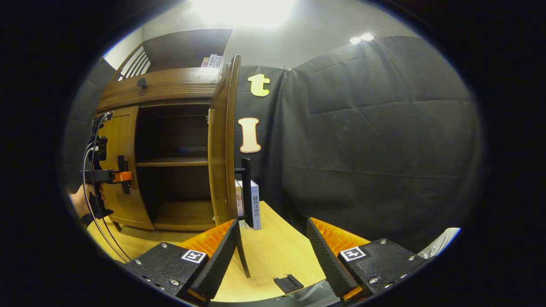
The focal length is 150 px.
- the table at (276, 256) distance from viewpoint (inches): 14.8
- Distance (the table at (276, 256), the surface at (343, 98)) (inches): 35.8
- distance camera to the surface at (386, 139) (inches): 18.9
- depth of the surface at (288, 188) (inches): 37.7
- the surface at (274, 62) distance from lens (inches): 49.2
